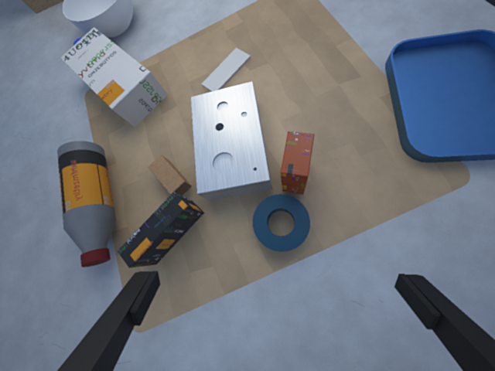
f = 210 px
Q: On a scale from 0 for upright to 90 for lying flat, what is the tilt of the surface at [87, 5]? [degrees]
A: 26 degrees
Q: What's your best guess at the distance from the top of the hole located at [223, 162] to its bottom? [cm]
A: 0.4 cm
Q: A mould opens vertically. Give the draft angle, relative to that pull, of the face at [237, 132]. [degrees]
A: 90 degrees
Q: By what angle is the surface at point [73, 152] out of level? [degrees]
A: 22 degrees
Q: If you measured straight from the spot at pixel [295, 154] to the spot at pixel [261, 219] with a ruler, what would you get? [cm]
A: 8.8 cm
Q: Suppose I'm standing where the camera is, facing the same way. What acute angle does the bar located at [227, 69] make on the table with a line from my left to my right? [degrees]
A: 48 degrees
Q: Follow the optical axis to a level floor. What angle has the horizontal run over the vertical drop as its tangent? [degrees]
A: 19 degrees
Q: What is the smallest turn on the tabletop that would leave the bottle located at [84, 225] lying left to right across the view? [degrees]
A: 69 degrees
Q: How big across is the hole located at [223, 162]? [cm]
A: 2.7 cm
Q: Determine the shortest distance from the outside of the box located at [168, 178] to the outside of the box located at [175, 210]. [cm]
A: 1.7 cm
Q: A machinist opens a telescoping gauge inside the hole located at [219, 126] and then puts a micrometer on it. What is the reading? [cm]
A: 1.2 cm
